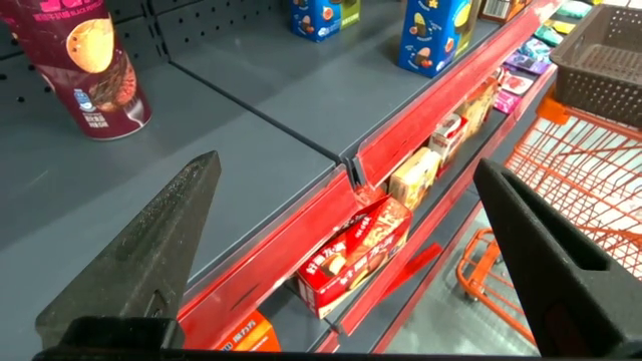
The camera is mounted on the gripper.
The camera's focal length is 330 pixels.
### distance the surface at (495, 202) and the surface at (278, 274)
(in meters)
0.180 m.

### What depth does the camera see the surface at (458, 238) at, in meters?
1.085 m.

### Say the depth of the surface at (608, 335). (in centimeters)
6.6 cm.

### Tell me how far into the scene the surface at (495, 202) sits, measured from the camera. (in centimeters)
10.9 cm.

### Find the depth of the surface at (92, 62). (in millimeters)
262 mm.

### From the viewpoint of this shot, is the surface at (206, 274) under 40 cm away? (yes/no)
Yes.

